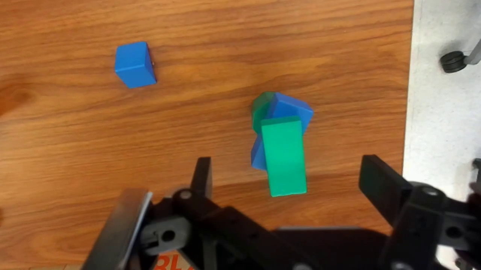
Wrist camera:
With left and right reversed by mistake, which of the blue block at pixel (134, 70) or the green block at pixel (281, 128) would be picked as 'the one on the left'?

the green block

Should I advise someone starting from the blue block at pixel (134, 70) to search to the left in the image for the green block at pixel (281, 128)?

no

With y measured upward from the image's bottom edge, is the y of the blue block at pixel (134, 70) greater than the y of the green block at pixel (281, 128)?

yes

